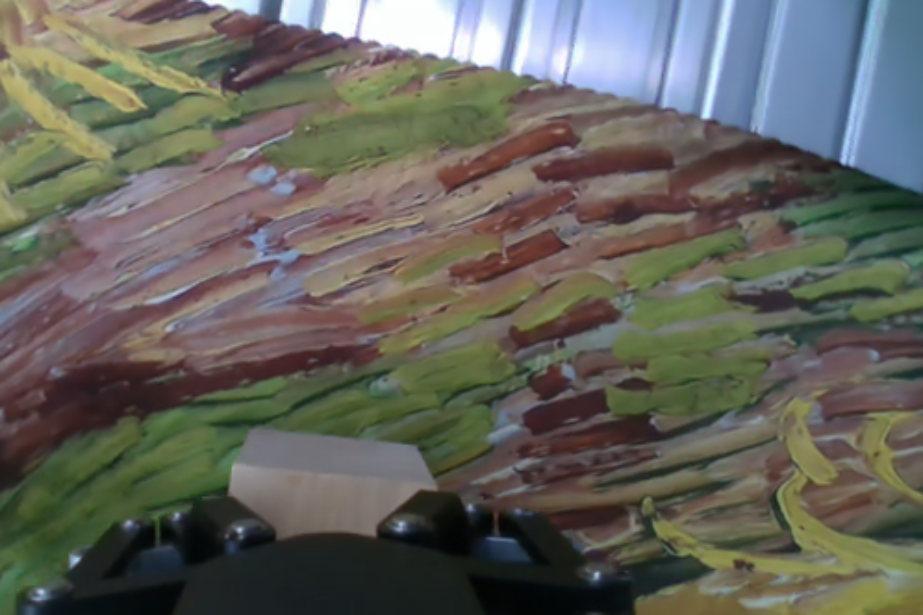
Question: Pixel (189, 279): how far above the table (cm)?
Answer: It's 0.0 cm up.

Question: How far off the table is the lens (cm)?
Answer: The camera is at 34.6 cm.

